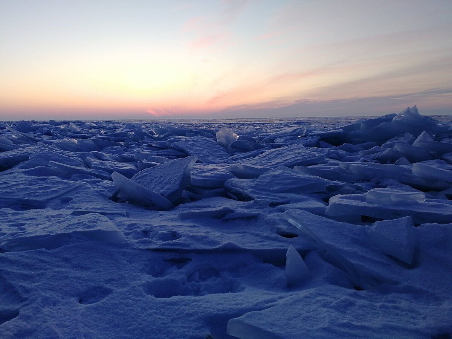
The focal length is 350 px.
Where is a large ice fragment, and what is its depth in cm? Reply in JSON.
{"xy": [344, 247], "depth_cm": 302.0}
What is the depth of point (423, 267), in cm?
282.4
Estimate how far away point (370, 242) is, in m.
3.135
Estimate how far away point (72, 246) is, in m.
3.214
